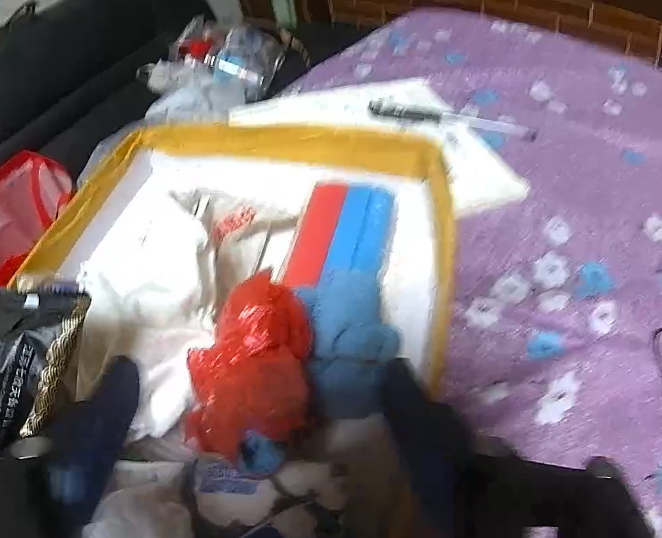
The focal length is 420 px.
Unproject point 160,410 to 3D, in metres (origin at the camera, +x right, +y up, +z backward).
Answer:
(-0.066, -0.057, -0.152)

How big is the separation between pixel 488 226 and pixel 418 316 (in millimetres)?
88

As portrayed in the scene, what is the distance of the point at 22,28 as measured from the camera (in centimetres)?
75.7

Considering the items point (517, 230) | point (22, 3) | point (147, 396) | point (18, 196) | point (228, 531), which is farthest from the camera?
point (22, 3)

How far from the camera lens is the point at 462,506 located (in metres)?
0.071

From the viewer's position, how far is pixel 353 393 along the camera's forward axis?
0.164m

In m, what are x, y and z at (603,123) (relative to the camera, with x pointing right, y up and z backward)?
(0.267, 0.131, -0.325)

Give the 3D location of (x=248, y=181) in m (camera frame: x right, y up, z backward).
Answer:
(-0.056, 0.060, -0.281)

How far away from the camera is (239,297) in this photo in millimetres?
148

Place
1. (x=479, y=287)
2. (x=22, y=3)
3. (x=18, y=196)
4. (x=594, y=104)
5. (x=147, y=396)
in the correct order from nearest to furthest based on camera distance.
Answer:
(x=147, y=396) → (x=479, y=287) → (x=594, y=104) → (x=18, y=196) → (x=22, y=3)

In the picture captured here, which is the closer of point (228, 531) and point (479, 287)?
point (228, 531)

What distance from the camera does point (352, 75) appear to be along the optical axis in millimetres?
392

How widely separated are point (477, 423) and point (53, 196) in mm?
569

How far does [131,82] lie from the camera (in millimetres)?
964

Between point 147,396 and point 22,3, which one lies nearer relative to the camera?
point 147,396

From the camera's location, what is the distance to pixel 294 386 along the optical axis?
13.7 cm

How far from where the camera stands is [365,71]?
15.57 inches

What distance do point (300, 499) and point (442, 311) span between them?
0.296ft

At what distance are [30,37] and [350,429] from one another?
1.168m

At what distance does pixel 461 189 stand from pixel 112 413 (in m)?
0.253

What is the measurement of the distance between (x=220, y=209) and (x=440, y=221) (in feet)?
0.401

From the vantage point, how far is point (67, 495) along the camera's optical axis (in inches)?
2.46

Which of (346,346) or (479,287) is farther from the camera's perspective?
(479,287)
